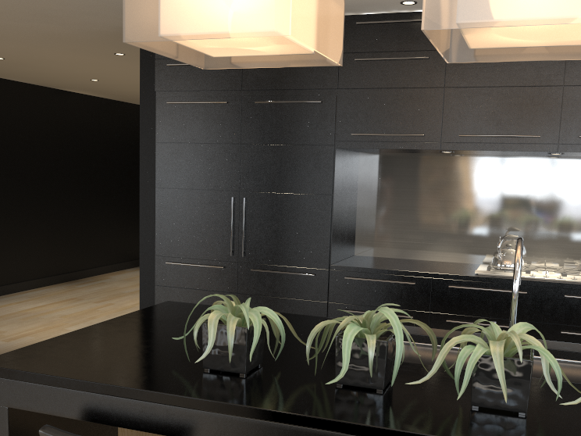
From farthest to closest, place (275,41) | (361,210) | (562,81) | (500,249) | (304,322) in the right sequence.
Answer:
(361,210) → (500,249) → (562,81) → (304,322) → (275,41)

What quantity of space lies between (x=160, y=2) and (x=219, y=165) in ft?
10.0

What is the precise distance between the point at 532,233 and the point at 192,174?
2.55 m

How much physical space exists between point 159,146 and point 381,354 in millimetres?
3745

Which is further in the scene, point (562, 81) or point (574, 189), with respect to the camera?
point (574, 189)

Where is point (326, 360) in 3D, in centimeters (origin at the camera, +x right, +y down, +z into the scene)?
(12, 46, 220)

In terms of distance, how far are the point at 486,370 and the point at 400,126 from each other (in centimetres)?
309

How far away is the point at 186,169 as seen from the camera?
5.23 metres

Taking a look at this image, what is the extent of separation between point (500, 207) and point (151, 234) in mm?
2658

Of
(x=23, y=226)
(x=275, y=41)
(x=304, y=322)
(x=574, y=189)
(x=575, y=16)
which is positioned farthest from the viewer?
(x=23, y=226)

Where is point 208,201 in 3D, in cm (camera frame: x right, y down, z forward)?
(-62, -12, 518)

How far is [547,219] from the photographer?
504cm

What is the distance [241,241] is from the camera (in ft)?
16.7

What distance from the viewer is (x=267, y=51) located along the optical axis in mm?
2396

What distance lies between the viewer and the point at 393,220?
5421mm

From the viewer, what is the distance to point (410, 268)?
15.9ft

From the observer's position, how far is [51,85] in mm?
9370

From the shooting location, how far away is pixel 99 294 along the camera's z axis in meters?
9.04

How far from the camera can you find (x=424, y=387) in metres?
1.96

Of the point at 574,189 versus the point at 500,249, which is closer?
the point at 500,249

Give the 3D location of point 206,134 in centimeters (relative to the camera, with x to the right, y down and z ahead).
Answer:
(-62, -61, 516)

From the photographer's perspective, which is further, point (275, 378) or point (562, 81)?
point (562, 81)

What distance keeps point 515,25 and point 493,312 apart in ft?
10.1
